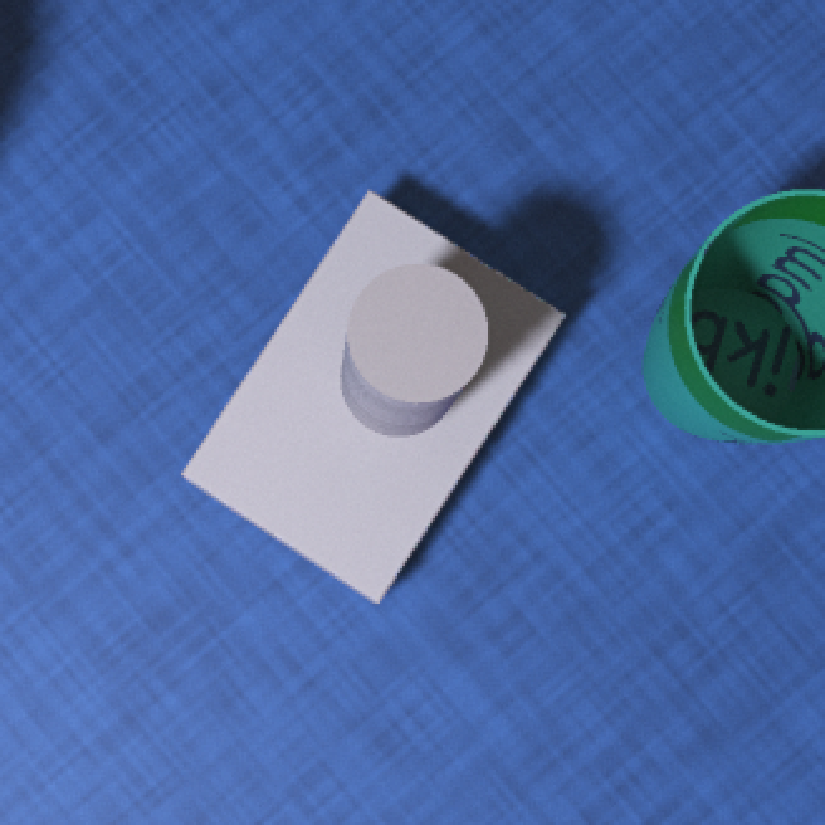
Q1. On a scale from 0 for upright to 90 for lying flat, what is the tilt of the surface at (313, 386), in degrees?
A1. 90°

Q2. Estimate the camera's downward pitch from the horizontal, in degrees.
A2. 82°

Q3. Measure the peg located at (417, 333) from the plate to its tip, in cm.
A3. 6 cm

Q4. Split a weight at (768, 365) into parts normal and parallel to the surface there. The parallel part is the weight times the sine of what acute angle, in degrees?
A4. 0°

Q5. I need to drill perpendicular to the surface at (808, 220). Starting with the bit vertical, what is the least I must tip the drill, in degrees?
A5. 87°

